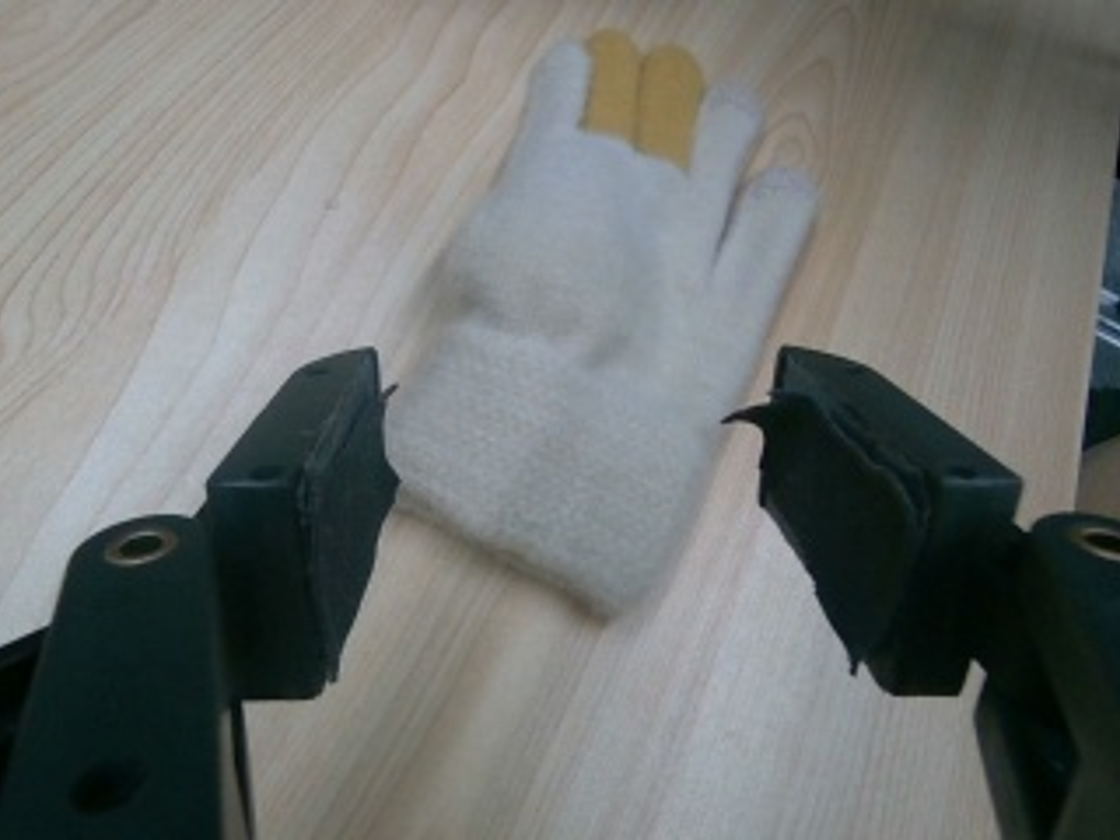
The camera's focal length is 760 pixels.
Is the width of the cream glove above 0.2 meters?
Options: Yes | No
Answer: No
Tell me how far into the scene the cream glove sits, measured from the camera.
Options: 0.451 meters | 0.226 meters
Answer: 0.226 meters
